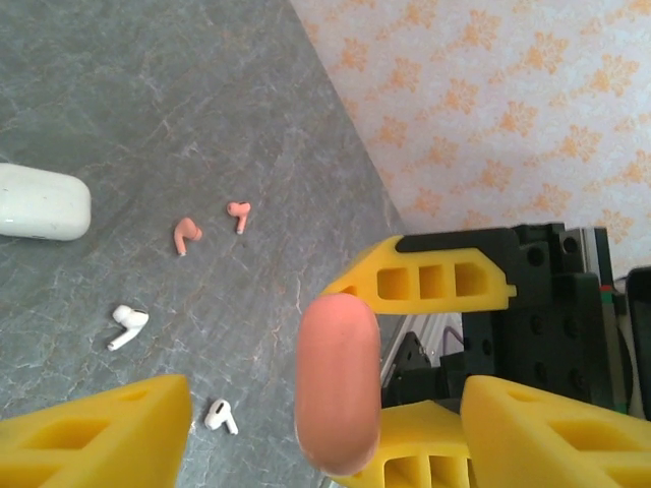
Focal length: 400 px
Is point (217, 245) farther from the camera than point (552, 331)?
yes
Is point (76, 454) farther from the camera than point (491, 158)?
no
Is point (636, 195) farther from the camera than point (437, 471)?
yes
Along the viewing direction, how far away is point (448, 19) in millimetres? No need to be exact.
about 583 mm
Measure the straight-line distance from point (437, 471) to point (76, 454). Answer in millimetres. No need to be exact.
about 105 mm
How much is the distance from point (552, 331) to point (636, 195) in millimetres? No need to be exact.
about 606 mm
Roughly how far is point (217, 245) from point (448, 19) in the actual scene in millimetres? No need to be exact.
about 486 mm
